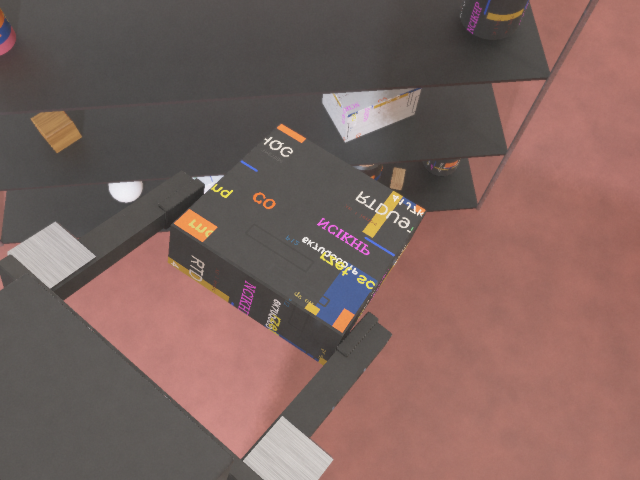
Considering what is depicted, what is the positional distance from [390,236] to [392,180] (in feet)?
2.864

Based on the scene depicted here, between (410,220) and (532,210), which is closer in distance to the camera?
(410,220)

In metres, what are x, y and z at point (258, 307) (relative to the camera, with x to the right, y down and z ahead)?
(-0.024, 0.027, 0.249)

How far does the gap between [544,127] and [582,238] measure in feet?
0.768

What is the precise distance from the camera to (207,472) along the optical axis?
0.180 metres

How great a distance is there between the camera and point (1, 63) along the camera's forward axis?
790mm

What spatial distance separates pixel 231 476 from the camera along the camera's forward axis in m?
0.195

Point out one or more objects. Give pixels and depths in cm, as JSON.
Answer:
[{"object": "box", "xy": [295, 240], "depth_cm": 25.2}]

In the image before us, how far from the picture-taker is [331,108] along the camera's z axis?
37.91 inches

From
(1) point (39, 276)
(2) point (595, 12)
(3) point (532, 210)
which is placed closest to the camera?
(1) point (39, 276)

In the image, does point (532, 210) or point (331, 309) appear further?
point (532, 210)

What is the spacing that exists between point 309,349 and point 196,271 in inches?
2.18

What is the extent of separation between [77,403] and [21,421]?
0.015 m

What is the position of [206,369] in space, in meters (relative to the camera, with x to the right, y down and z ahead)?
(-0.182, 0.208, 1.016)

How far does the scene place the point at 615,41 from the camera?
1.299 meters

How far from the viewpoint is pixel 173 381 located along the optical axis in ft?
3.307

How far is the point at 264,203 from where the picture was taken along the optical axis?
26.0 cm

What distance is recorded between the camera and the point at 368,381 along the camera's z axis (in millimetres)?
1014
